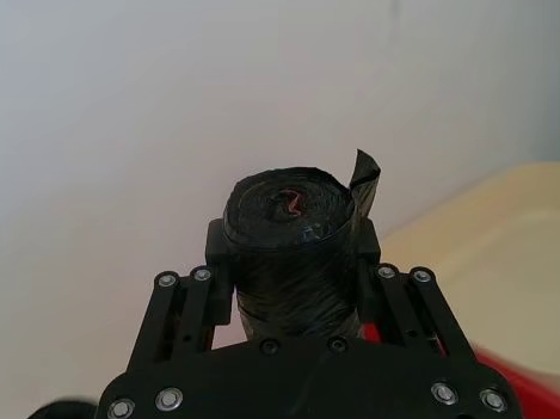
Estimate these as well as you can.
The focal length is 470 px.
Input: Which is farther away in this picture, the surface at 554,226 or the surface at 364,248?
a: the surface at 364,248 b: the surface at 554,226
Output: b: the surface at 554,226
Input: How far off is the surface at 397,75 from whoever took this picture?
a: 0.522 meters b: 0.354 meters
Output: a: 0.522 meters
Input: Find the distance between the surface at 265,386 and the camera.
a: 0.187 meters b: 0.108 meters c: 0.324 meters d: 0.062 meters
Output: b: 0.108 meters
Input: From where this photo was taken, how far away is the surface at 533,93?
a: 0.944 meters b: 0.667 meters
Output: b: 0.667 meters
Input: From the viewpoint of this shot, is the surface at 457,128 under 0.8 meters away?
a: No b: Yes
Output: b: Yes
